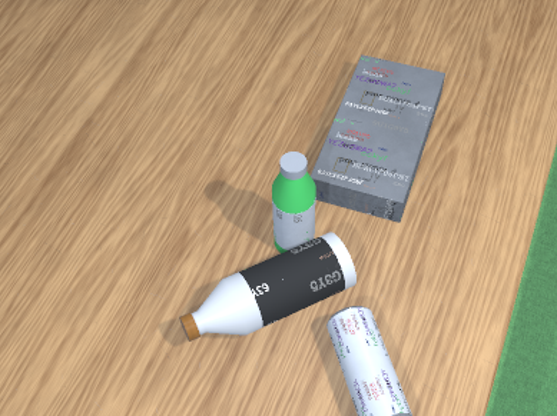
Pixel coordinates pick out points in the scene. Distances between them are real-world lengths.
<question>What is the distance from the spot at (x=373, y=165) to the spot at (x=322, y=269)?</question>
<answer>Around 0.180 meters.</answer>
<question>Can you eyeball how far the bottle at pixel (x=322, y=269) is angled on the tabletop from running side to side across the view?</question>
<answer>Around 27°.</answer>
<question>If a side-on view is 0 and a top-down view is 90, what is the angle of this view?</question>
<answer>Around 54°.</answer>
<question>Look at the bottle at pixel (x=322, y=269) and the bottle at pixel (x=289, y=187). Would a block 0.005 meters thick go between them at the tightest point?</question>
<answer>Yep.</answer>
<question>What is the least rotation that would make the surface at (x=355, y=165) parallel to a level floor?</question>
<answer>Around 0°.</answer>
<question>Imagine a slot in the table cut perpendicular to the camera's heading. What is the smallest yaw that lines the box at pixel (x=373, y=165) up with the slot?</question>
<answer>Around 70°.</answer>
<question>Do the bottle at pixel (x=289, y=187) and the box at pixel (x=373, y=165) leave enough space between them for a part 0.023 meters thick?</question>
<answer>Yep.</answer>
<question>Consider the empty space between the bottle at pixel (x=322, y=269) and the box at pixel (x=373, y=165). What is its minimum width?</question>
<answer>Around 0.072 meters.</answer>
